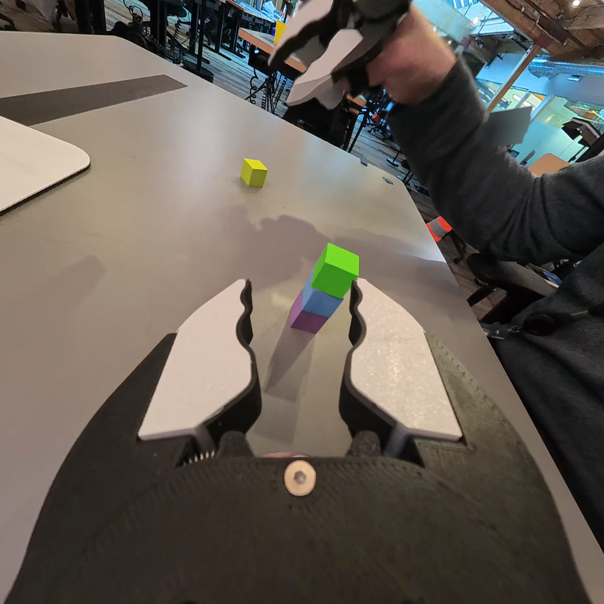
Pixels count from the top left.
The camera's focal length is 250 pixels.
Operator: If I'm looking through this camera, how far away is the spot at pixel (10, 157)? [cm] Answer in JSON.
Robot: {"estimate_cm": 21}
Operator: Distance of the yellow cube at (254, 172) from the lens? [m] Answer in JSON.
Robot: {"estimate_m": 0.34}
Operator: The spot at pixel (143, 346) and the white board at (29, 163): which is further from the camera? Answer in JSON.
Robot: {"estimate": "white board at (29, 163)"}
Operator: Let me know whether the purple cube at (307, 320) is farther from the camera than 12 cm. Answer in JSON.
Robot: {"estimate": true}
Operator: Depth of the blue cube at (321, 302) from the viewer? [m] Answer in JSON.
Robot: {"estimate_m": 0.19}
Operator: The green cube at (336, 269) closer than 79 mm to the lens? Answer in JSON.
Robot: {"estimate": false}
